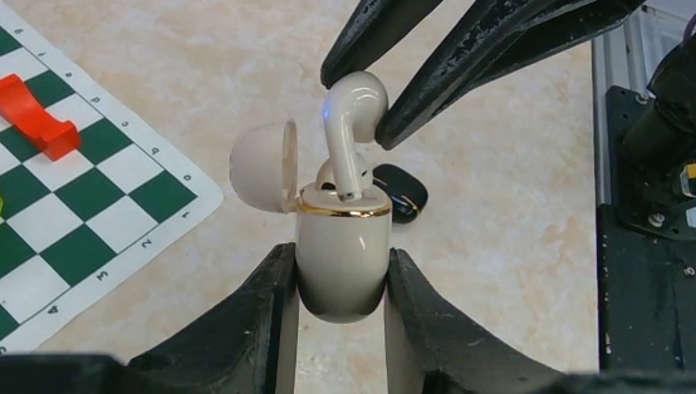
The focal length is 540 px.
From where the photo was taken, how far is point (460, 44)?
0.112 metres

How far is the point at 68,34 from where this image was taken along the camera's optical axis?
494 mm

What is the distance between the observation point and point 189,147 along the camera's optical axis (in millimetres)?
450

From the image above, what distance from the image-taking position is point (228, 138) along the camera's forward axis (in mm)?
464

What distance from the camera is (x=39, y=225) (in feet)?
1.248

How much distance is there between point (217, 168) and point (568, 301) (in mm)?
306

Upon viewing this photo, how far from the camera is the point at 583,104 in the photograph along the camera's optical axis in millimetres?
599

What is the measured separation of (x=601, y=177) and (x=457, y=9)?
0.264 m

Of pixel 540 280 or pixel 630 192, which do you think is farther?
pixel 630 192

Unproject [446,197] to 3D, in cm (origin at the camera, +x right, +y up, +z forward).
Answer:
(8.6, 0.0, 47.9)

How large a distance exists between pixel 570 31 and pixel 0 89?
0.427 meters

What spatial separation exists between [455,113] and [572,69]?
188 millimetres

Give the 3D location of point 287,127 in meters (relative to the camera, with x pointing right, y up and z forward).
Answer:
(-0.014, 0.016, 0.121)

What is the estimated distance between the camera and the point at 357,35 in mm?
122

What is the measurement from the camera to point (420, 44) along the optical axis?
1.963ft

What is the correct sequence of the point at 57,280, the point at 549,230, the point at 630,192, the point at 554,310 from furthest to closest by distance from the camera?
the point at 630,192
the point at 549,230
the point at 554,310
the point at 57,280

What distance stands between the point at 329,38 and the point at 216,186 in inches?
8.96

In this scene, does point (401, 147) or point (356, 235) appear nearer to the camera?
point (356, 235)

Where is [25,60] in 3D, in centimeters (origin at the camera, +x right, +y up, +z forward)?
(-28.1, 11.9, 46.5)

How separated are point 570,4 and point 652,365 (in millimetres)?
394

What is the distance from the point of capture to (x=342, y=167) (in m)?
0.122

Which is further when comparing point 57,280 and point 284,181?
point 57,280

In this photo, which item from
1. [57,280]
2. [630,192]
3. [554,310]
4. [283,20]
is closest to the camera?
[57,280]
